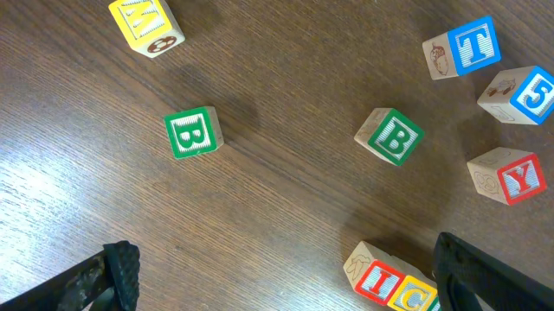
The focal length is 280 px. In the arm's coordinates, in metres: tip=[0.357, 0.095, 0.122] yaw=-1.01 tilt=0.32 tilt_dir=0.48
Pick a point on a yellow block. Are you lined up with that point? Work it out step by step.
Yellow block: at (412, 298)
Where the gripper would land: (271, 175)
Offset right in the image: about 0.108 m
Offset up in the image: about -0.090 m
Image right, in the arm's axes = (cos(yaw), sin(yaw)) = (cos(-1.01), sin(-1.01)) = (0.532, -0.847)
Image up, in the arm's axes = (-sin(yaw), cos(yaw)) = (0.847, 0.532)
Move = offset right * image right + offset up * image up = 0.108 * (0.532, -0.847) + (-0.090) * (0.847, 0.532) = (-0.019, -0.139) m
Goal = tip + move = (0.357, 0.095) + (-0.019, -0.139) = (0.338, -0.044) m
Length of the move = sqrt((-0.019)^2 + (-0.139)^2) = 0.140 m
Lined up (within 0.02 m)? 0.140 >= 0.02, so no
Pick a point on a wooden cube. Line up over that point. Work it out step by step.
Wooden cube: at (505, 171)
Where the gripper would land: (271, 175)
Offset right in the image: about 0.167 m
Offset up in the image: about 0.010 m
Image right, in the arm's axes = (cos(yaw), sin(yaw)) = (cos(-1.01), sin(-1.01)) = (0.532, -0.847)
Image up, in the arm's axes = (-sin(yaw), cos(yaw)) = (0.847, 0.532)
Move = offset right * image right + offset up * image up = 0.167 * (0.532, -0.847) + 0.010 * (0.847, 0.532) = (0.097, -0.136) m
Goal = tip + move = (0.357, 0.095) + (0.097, -0.136) = (0.454, -0.041) m
Length of the move = sqrt(0.097^2 + (-0.136)^2) = 0.167 m
Already lined up (within 0.02 m)? 0.167 >= 0.02, so no
